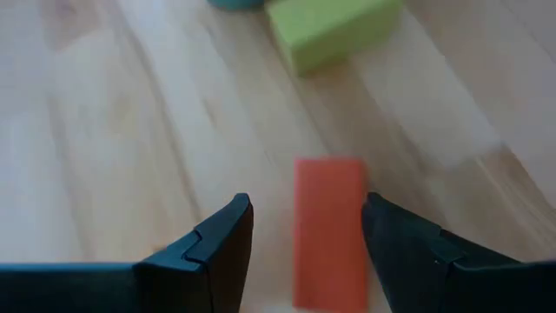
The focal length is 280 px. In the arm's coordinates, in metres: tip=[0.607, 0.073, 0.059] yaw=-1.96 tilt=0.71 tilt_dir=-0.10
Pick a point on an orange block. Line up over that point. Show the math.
Orange block: at (329, 228)
Going straight down, the gripper lands at: (310, 211)
Gap right in the picture ≈ 0.008 m
Gap up in the picture ≈ -0.006 m
Picture right, in the arm's axes = (cos(yaw), sin(yaw)) = (cos(-1.96), sin(-1.96)) = (-0.379, -0.925)
Picture up, in the arm's axes = (-sin(yaw), cos(yaw)) = (0.925, -0.379)
Move = gap right × picture right + gap up × picture up = 0.008 × (-0.379, -0.925) + (-0.006) × (0.925, -0.379) = (-0.009, -0.005) m
Goal = tip + move = (0.607, 0.073) + (-0.009, -0.005) = (0.598, 0.068) m
Distance to move = √((-0.009)² + (-0.005)²) = 0.010 m
Lined up to begin with (within 0.02 m)? 0.010 < 0.02, so yes
